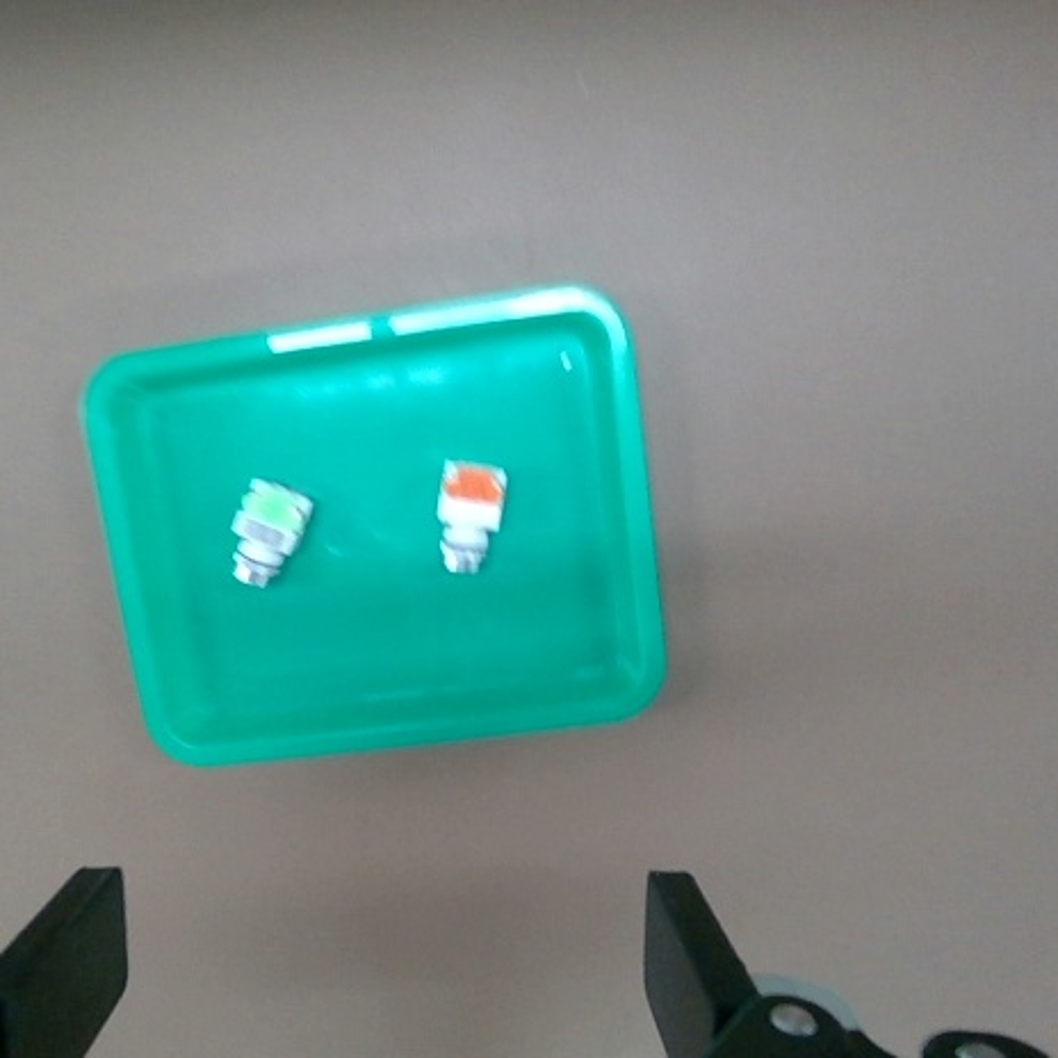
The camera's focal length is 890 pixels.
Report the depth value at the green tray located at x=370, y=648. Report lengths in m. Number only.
0.577

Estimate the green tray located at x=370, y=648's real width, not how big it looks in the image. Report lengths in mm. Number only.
330

